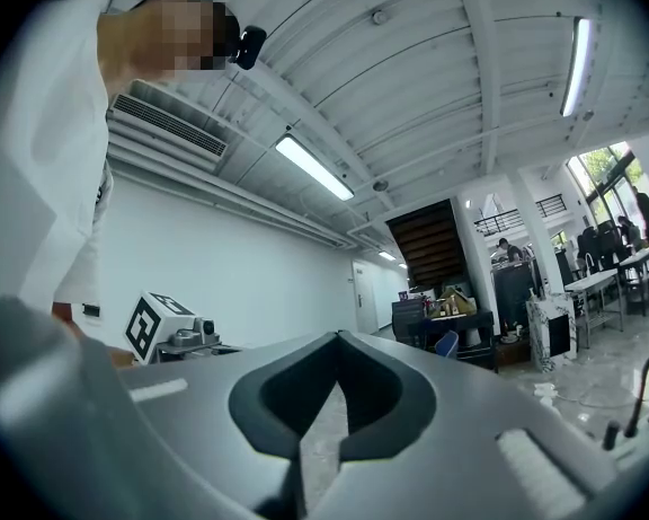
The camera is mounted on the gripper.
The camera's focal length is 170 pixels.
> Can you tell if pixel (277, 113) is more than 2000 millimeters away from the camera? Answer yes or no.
no
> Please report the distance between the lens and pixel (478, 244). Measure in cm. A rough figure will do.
I'd estimate 200 centimeters.
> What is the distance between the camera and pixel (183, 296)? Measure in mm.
It's about 1597 millimeters away.
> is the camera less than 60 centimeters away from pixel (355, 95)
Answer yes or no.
no
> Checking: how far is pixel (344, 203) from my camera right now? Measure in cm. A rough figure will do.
262 centimeters, roughly.
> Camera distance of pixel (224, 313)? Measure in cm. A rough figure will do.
Depth: 192 centimeters.
